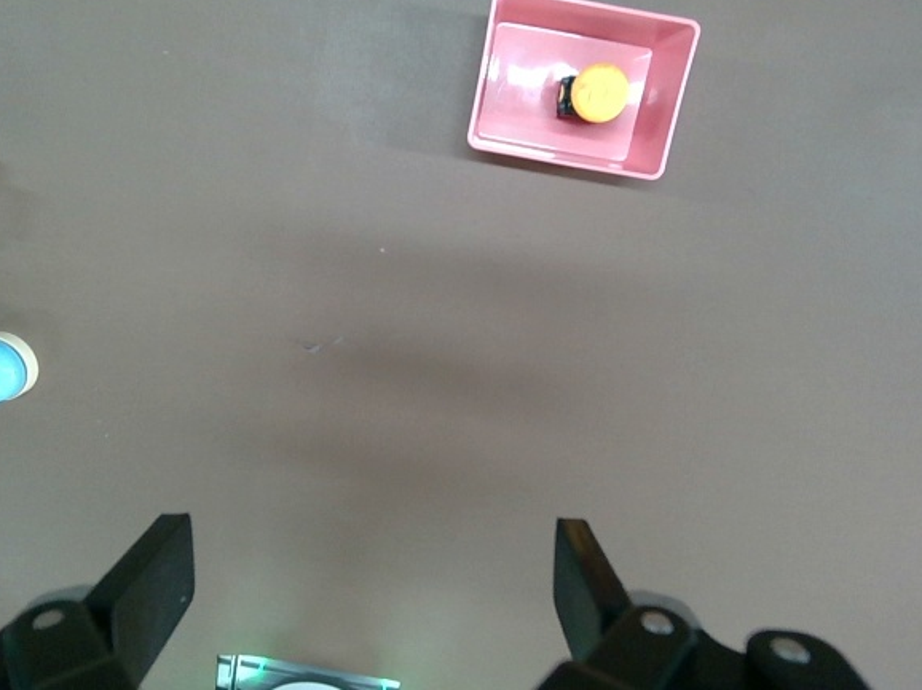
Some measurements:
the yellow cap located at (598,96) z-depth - 16.5 in
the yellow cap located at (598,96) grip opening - 1.5 in
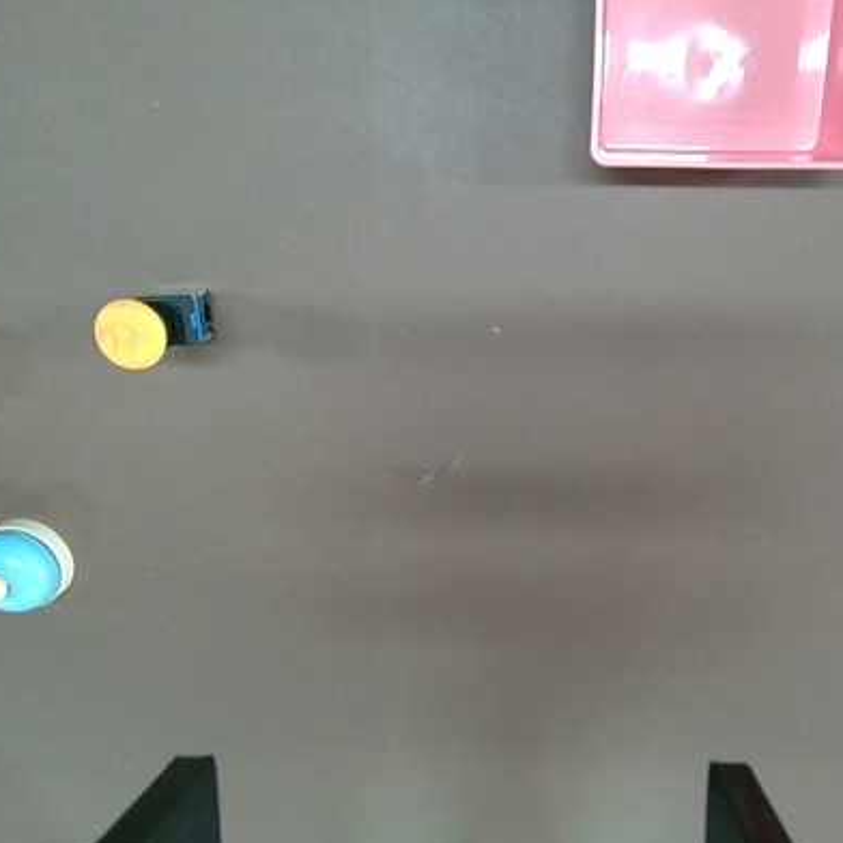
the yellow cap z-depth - 17.9 in
